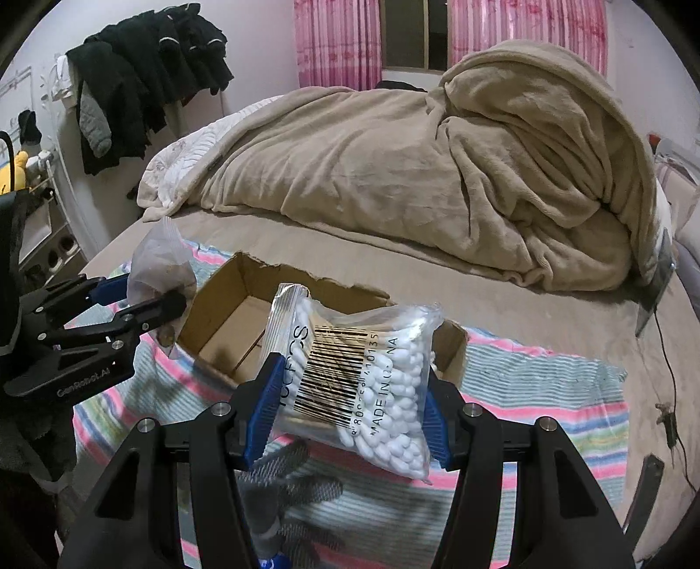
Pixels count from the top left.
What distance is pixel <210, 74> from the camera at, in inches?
44.3
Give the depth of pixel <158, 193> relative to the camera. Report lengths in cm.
61.4
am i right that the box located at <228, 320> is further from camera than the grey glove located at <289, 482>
Yes.
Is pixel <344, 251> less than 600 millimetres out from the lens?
Yes.
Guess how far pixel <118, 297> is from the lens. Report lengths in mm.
158
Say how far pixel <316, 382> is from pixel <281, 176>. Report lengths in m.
0.428
